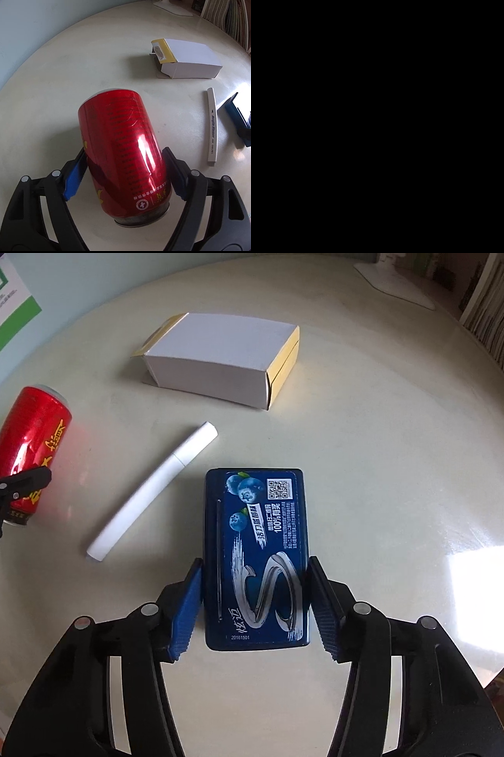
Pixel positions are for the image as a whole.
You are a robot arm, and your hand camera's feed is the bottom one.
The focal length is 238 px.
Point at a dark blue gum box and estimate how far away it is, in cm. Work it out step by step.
Pixel: (257, 556)
Edge pixels: (203, 560), (308, 558)
Size in pixels = √((308 − 203)² + (560 − 558)²) = 105 px
Physical size ≈ 4.9 cm
Distance = focal length × physical size / size in pixels = 238 × 4.9 / 105 = 11.1 cm
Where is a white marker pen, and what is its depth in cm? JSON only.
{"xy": [156, 489], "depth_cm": 13.7}
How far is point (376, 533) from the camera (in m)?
0.127
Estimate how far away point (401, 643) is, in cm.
6.0
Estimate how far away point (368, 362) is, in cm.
16.0
